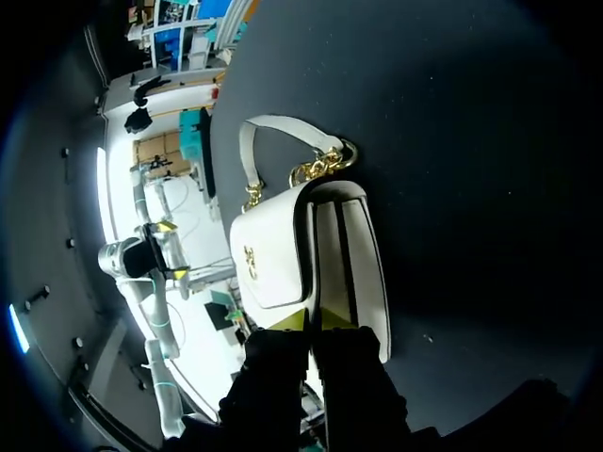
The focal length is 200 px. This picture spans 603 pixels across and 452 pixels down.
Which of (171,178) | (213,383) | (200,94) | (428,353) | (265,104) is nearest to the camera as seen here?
(428,353)

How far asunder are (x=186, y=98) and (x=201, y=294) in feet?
10.81

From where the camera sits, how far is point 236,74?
263 millimetres

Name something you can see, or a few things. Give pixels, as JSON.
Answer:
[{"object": "bag", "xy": [284, 254]}]

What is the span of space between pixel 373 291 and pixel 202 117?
5.020ft

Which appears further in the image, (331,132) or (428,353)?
(331,132)

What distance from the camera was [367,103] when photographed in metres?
0.09

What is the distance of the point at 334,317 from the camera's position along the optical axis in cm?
9.7

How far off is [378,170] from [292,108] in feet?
0.34

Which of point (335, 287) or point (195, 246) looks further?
point (195, 246)

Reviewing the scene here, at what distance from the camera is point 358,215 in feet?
0.36

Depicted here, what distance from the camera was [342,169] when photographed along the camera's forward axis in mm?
115

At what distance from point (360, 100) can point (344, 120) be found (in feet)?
0.06

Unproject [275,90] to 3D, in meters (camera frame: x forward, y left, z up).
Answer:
(0.164, 0.037, 0.147)

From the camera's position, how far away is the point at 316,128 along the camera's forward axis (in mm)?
129

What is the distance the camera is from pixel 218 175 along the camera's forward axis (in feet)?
1.98

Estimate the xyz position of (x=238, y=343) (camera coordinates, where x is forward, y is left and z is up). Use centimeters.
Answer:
(313.7, 136.7, -205.0)

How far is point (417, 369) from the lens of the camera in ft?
0.32
